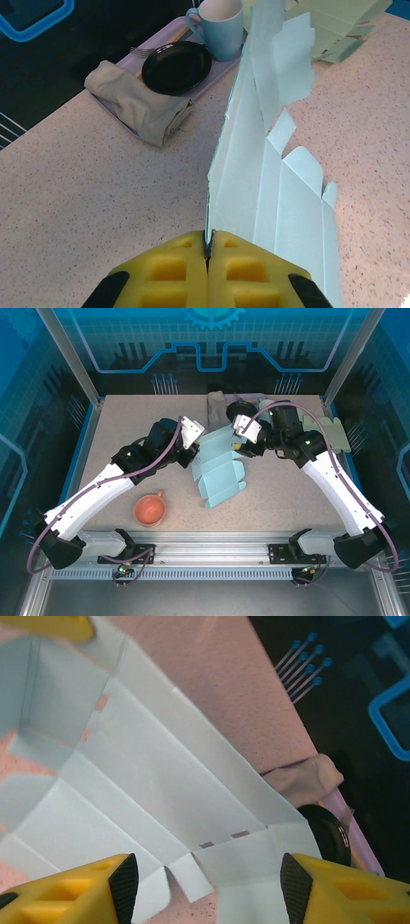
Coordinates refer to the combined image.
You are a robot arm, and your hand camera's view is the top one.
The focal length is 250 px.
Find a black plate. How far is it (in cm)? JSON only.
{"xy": [176, 66], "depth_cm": 53.4}
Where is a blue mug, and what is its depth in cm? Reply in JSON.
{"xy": [219, 29], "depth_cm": 45.2}
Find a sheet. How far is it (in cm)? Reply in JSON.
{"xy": [269, 186], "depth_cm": 25.5}
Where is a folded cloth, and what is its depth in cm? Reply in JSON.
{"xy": [138, 102], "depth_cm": 45.2}
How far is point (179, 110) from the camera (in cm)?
44.5
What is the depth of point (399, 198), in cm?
35.6
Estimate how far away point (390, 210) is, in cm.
35.1
